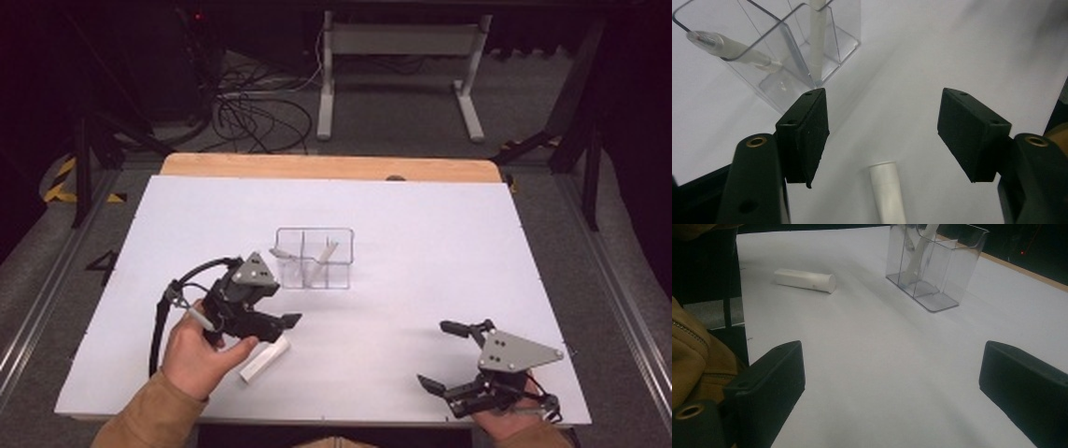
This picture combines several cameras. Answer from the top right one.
Depth-wise, of point 698,132 and point 796,46, the nearer is point 796,46.
The range from the camera to the white tube at 887,192 is 165 millimetres.
In the real scene, the white tube at 887,192 and point 684,180 are separated by 186 millimetres, point to point.
The actual distance between point 698,132 and point 955,182 is close to 258 millimetres.
The direct distance between point 996,213 and point 796,46 works out to 222 millimetres.
Point 700,143 is at a depth of 199 millimetres.
